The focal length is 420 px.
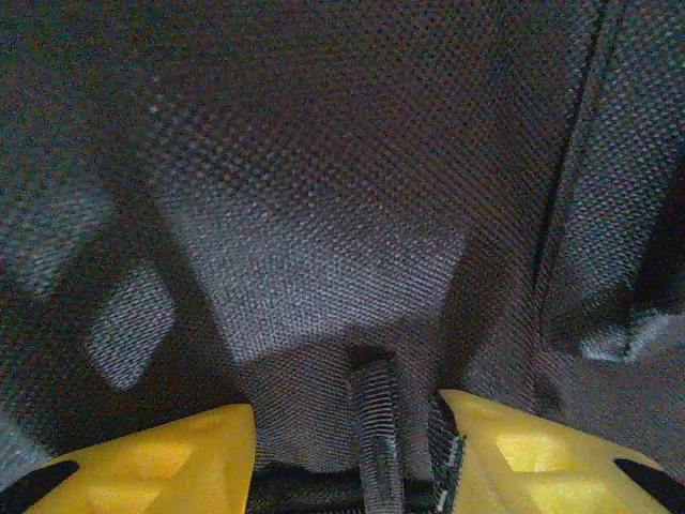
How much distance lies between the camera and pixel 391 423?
92 millimetres

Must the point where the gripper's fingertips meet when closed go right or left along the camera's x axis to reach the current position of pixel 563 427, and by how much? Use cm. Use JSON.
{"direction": "right", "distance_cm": 3.8}

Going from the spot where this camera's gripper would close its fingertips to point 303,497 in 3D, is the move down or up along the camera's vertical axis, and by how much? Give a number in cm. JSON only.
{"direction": "down", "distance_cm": 2.5}

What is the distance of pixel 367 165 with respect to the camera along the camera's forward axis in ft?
0.238

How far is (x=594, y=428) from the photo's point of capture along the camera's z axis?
11.1 cm

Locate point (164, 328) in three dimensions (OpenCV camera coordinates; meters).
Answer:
(-0.033, 0.013, 0.080)

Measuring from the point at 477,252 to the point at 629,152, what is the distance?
32mm

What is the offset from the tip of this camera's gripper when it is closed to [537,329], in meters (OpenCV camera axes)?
(0.045, -0.018, 0.002)

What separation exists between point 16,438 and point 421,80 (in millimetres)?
96

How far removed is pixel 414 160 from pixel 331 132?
0.051 ft

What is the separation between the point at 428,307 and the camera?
8.6 centimetres

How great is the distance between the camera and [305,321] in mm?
83

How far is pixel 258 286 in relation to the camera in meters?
0.079

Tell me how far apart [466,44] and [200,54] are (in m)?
0.041

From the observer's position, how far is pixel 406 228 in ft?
0.256

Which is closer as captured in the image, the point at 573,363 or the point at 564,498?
the point at 564,498

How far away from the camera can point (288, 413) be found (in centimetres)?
9.0

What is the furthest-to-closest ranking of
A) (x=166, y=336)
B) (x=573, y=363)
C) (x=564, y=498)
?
(x=573, y=363), (x=166, y=336), (x=564, y=498)

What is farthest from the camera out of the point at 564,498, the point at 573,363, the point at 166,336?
the point at 573,363

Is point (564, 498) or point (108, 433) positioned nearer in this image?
point (564, 498)

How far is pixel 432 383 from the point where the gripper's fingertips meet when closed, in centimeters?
2.1

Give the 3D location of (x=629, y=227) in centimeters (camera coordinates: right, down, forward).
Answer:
(5.8, -0.6, 8.3)

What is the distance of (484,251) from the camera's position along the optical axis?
8.2 centimetres

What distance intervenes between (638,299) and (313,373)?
0.233 ft

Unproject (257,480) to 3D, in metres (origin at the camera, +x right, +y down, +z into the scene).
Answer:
(-0.020, 0.055, 0.103)
